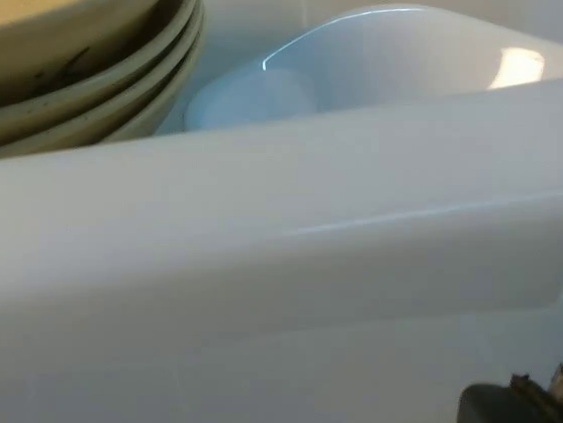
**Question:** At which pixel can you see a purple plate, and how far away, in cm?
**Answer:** This image doesn't seem to have a purple plate in it.

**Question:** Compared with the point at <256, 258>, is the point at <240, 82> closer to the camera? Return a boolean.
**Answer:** false

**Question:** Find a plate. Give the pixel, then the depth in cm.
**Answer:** <397, 53>, 32.8 centimetres

